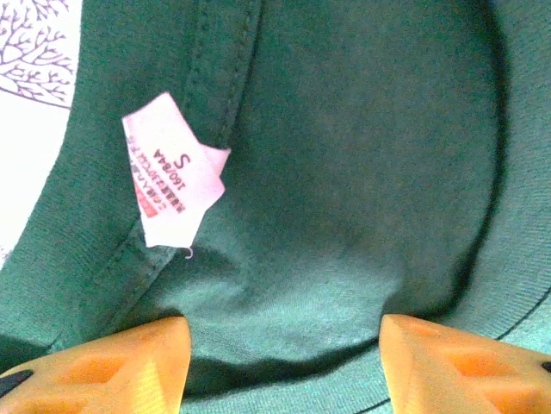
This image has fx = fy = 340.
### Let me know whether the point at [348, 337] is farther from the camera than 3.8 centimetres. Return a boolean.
True

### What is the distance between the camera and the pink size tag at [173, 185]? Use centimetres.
Roughly 6.8 centimetres.

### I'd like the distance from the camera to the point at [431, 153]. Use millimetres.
Somewhere near 73 millimetres.

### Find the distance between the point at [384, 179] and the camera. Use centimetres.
Depth: 7.5 centimetres.

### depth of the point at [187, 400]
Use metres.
Depth: 0.097 metres.

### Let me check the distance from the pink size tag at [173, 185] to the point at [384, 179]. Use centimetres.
~4.5 centimetres

